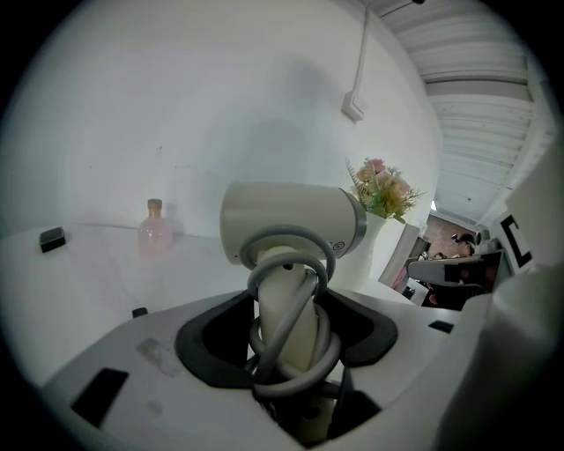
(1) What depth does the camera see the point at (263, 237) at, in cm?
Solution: Its depth is about 9.5 centimeters.
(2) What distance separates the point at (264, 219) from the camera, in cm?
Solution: Around 9.9 centimeters.
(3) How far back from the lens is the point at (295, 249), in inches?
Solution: About 4.0 inches.
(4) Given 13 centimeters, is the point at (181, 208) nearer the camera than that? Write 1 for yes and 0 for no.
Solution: 0
